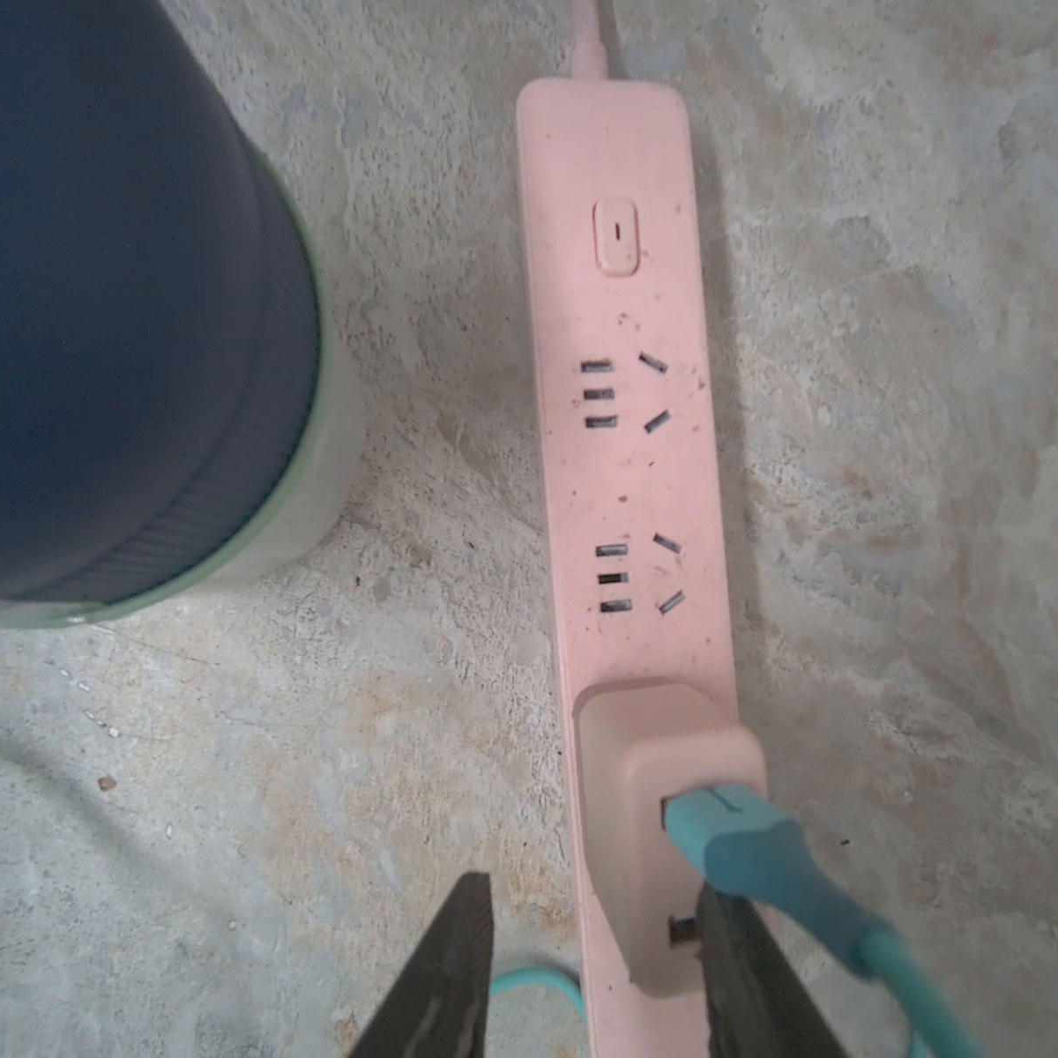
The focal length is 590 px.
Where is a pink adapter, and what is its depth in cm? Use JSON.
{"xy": [654, 736], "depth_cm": 10.3}
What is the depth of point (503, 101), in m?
0.175
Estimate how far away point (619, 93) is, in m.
0.150
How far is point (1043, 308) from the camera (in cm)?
20.2
